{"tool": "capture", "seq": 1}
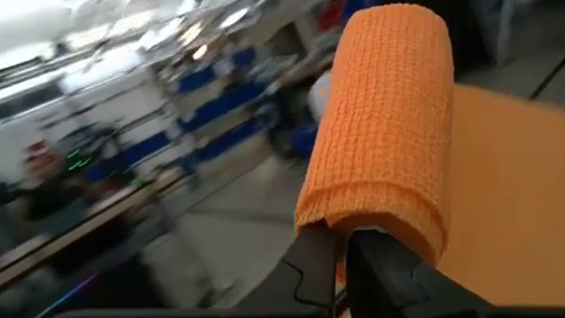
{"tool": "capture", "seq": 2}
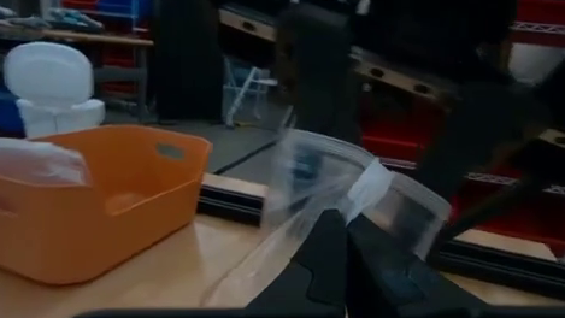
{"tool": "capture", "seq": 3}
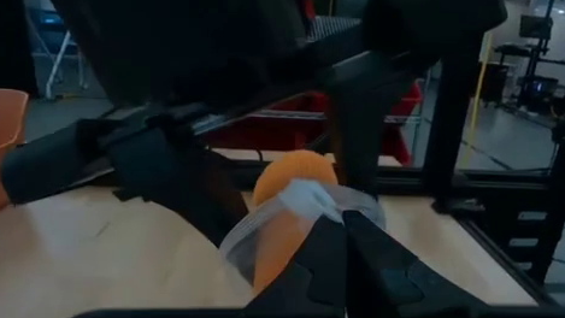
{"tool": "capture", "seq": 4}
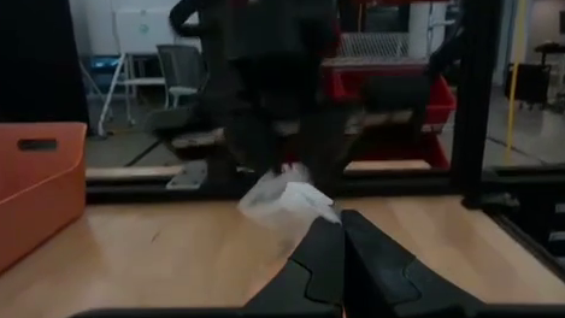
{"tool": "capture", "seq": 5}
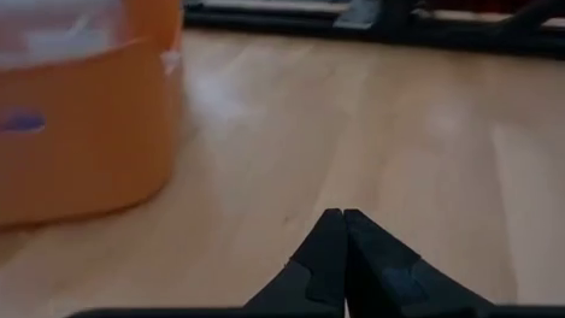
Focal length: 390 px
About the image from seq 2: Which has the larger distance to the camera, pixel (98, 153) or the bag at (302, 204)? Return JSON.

{"answer": "pixel (98, 153)"}

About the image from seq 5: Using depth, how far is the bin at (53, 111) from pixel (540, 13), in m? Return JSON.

{"answer_m": 0.52}

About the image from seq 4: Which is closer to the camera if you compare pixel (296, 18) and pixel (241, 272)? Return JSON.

{"answer": "pixel (296, 18)"}

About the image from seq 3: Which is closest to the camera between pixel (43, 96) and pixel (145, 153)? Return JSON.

{"answer": "pixel (145, 153)"}

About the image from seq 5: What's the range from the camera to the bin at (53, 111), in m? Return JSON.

{"answer_m": 0.23}

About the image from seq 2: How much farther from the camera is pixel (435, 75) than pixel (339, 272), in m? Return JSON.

{"answer_m": 0.08}

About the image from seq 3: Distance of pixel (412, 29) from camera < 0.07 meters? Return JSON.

{"answer": false}

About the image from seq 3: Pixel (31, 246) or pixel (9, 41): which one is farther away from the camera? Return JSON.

{"answer": "pixel (9, 41)"}

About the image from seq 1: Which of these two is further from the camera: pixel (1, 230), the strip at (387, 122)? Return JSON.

{"answer": "pixel (1, 230)"}

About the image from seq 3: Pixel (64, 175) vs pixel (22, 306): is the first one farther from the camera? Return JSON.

{"answer": false}

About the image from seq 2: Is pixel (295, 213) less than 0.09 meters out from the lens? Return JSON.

{"answer": false}

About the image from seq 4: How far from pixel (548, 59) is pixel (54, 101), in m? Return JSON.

{"answer_m": 5.74}

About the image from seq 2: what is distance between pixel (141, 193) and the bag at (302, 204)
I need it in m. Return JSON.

{"answer_m": 0.57}

